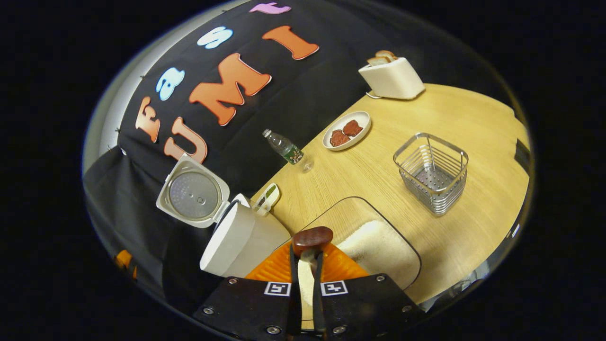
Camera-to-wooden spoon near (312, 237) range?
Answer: 111 mm
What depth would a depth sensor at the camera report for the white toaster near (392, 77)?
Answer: 305 mm
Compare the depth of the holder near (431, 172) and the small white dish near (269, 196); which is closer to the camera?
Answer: the holder
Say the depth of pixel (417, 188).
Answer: 175 mm
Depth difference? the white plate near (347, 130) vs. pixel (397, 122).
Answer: 146 mm
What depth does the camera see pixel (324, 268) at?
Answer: 89 mm
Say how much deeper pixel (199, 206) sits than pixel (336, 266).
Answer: 365 mm
